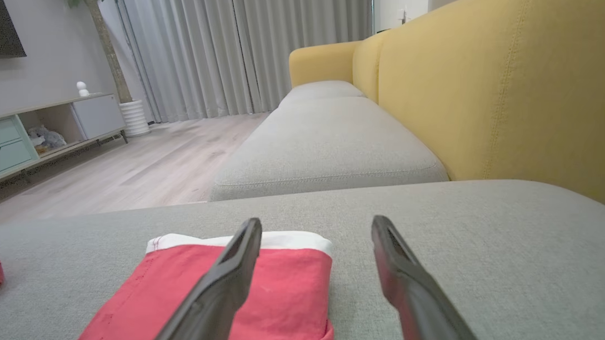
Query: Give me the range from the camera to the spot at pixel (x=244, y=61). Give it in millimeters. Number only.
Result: 3549
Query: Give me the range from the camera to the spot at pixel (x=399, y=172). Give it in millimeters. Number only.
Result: 590
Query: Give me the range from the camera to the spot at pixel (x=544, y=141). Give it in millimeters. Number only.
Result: 479
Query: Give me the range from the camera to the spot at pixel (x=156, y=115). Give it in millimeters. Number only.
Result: 3832
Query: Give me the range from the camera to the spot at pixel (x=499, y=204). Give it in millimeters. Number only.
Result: 344
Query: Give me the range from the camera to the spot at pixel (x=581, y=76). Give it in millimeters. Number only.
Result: 437
